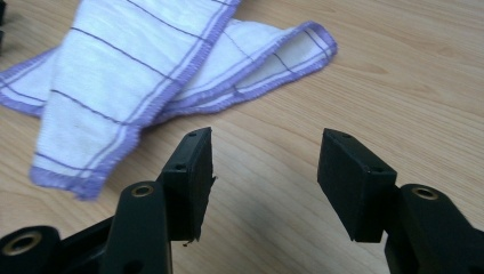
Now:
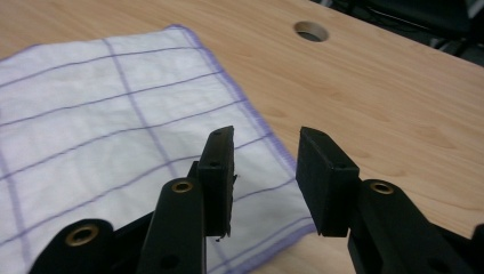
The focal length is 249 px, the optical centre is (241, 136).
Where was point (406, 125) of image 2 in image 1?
out of view
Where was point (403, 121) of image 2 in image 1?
out of view
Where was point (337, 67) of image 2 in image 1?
[440, 21]
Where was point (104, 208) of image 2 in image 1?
hidden
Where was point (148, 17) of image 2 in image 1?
out of view
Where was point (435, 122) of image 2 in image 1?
out of view
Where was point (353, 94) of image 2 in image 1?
[468, 49]
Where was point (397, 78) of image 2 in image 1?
out of view
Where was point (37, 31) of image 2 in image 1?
out of view
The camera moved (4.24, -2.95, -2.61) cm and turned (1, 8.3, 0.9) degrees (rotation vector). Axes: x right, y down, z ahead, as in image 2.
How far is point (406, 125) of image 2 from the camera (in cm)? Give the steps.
Match in image 1: out of view, so can't triangulate
Depth by eye ≈ 25.5 cm
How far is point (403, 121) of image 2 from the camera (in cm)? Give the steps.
Match in image 1: out of view, so can't triangulate
Depth by eye ≈ 25.7 cm
